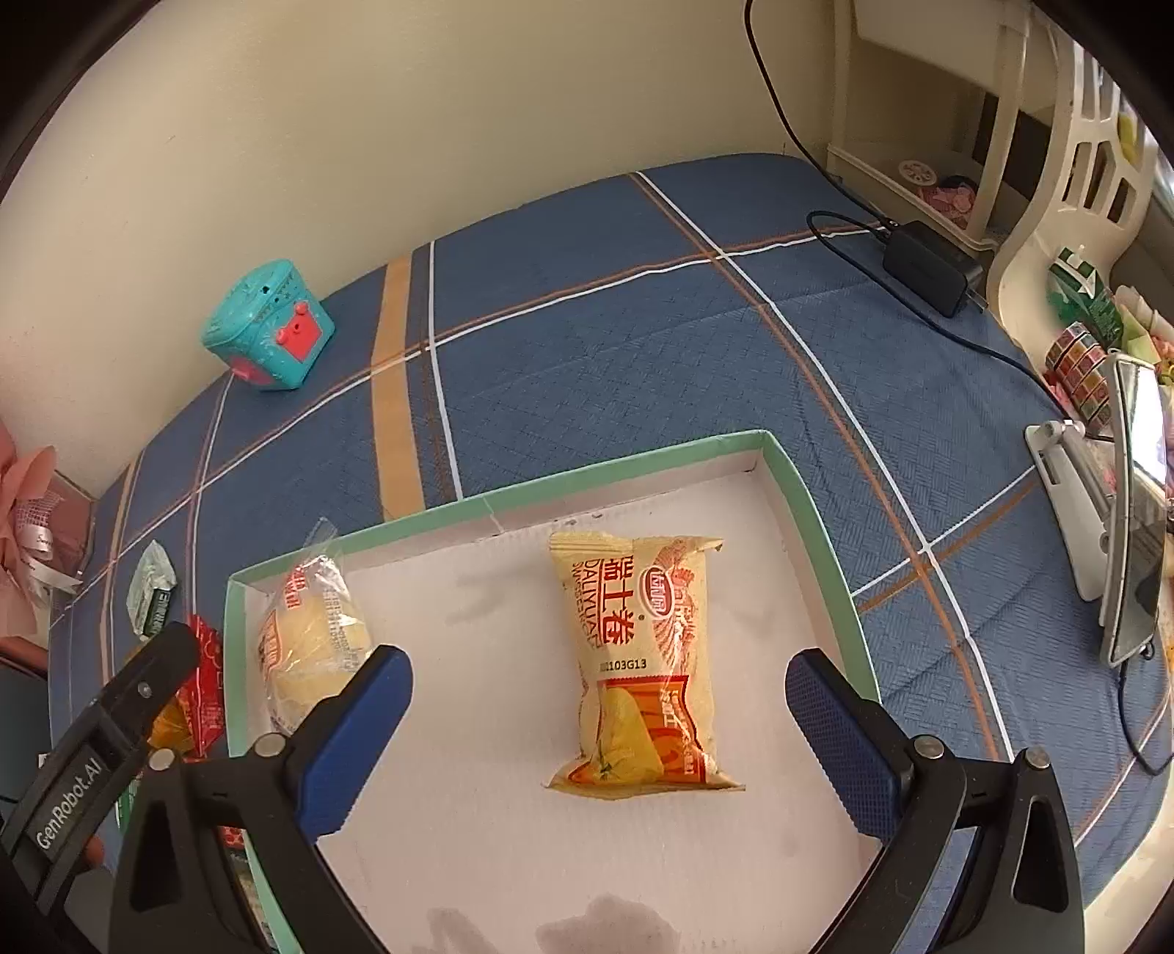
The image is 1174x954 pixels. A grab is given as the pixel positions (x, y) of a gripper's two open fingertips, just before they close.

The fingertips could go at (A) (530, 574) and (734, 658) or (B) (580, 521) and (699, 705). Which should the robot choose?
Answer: A

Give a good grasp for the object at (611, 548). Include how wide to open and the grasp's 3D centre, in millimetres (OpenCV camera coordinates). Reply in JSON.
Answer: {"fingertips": [[548, 661], [734, 654]], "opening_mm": 71, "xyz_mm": [17, 53, 163]}

